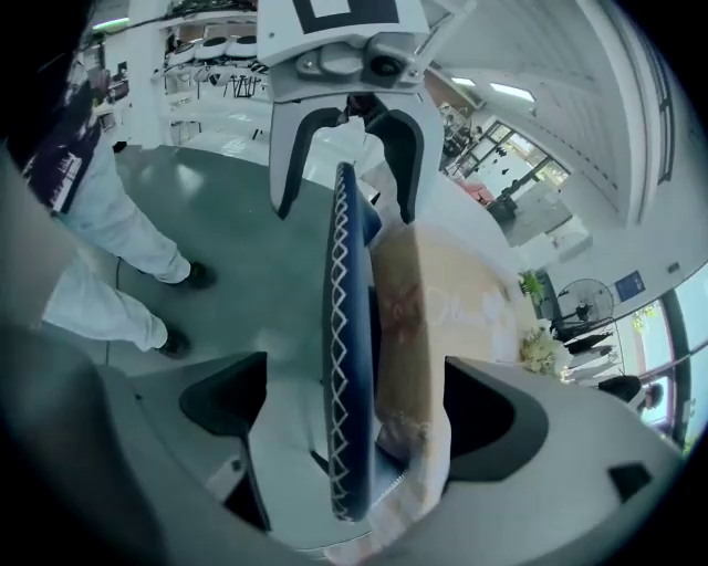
(1) Along the viewing direction, how far away is the spot at pixel (379,181)? Use inches.
Solution: Around 24.1 inches
(2) Roughly how much farther back than the spot at pixel (446,307) is the spot at pixel (224,218)? Use inches.
Solution: Around 26.8 inches
(3) Work out how far the spot at pixel (301,240) is from the camera's viewpoint. Use inches.
Solution: Around 43.4 inches
(4) which of the spot at pixel (304,238) and the spot at pixel (491,222) does the camera see from farther away
Solution: The spot at pixel (304,238)
